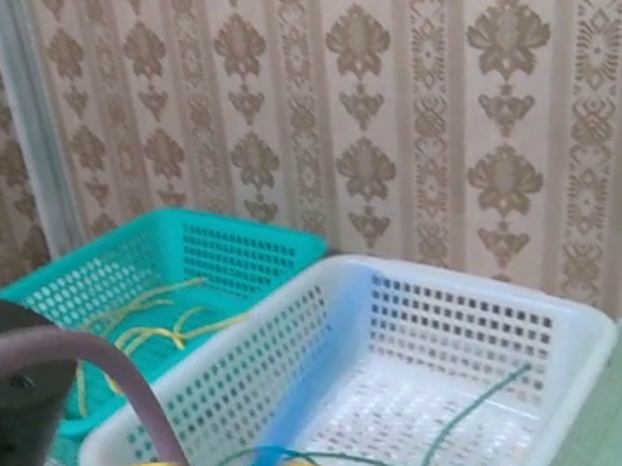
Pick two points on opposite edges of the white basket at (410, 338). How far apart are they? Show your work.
Actual span ~ 27.1 cm
Edge pixels: (198, 349), (573, 417)
Apparent span = sqrt((573 - 198)**2 + (417 - 349)**2) = 381 px
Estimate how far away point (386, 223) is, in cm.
73.5
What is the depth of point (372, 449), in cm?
56.4
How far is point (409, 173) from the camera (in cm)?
69.4
